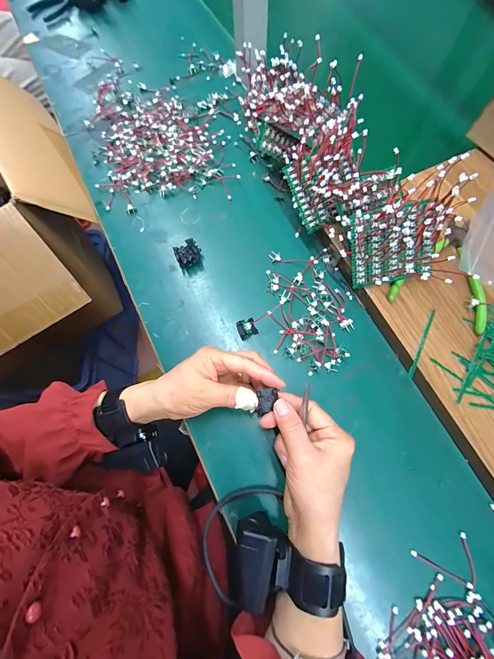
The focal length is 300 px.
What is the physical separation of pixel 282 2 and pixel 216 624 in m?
1.312

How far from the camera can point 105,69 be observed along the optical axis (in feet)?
1.746

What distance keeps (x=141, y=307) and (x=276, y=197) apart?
24.3cm

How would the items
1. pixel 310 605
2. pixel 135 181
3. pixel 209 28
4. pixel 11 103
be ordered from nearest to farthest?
pixel 310 605 → pixel 135 181 → pixel 209 28 → pixel 11 103

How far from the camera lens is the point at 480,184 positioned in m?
0.393

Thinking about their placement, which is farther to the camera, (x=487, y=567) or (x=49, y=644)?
(x=487, y=567)

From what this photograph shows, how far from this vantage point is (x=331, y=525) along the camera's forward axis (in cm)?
23.9

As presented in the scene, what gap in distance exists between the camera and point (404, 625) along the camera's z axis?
0.279 metres

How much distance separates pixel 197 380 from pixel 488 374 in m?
0.304

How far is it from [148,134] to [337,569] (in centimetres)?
58.5

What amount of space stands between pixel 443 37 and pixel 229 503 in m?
0.981

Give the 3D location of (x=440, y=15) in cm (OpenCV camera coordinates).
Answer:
(40.8, -65.9, 62.7)

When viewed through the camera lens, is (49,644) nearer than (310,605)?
Yes

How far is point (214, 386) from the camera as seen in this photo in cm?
28.7

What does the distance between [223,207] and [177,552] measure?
464mm

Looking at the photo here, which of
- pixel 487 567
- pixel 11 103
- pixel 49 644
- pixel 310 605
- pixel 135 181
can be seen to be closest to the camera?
pixel 49 644

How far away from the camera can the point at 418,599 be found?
11.14 inches

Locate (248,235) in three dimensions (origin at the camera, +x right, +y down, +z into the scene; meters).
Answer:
(0.002, -0.129, 0.408)

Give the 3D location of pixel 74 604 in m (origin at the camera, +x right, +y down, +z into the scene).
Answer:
(-0.117, 0.187, 0.203)

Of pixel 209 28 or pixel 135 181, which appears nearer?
pixel 135 181

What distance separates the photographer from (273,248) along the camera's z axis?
39.9cm

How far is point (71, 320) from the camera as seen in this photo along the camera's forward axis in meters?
0.742

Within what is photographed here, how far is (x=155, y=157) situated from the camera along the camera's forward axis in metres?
0.450
